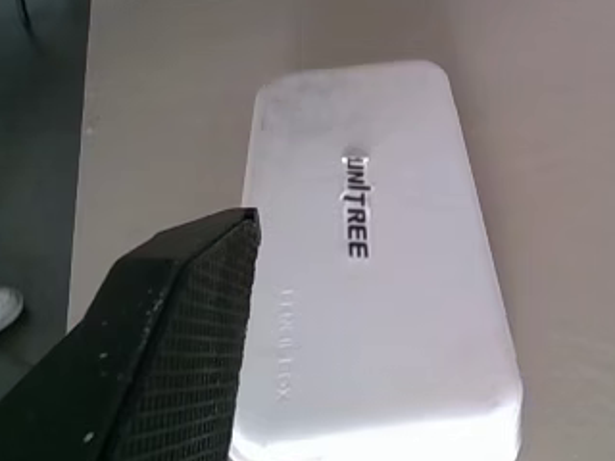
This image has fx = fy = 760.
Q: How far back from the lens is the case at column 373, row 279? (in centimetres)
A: 25 cm
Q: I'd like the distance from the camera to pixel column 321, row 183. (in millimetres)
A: 283 mm
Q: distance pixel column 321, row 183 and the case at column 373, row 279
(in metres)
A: 0.05 m
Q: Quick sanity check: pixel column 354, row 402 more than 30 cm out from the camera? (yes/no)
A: no
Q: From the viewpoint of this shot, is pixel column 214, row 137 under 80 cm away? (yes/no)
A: yes
